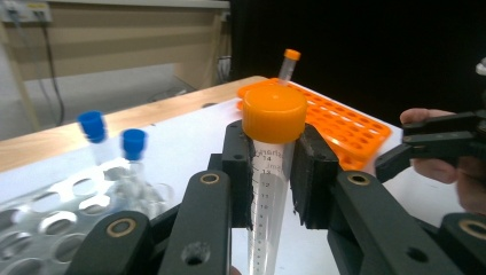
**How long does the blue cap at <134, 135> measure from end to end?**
0.9 in

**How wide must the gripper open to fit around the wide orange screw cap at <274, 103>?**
0.9 in

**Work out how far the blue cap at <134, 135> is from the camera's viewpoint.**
6.6 in

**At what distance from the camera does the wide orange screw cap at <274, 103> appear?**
3.5 in

